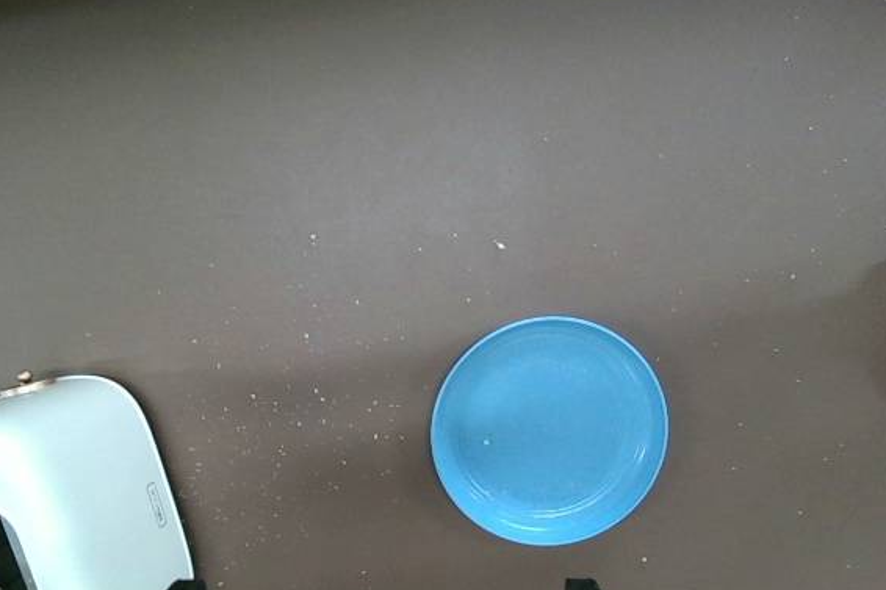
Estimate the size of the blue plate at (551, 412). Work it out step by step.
Real size ≈ 19.8 cm
Edges: (431, 430), (667, 430)
Apparent size = 667 − 431 = 236 px
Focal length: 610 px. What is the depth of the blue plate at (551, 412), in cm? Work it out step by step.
Depth = focal length × real size ÷ apparent size = 610 × 19.8 ÷ 236 = 51.2 cm
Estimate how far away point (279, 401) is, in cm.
52.3
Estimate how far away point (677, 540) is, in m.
0.55
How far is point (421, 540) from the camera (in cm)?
54.5
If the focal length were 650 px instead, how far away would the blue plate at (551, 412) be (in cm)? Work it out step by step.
Depth = focal length × real size ÷ apparent size = 650 × 19.8 ÷ 236 = 54.5 cm
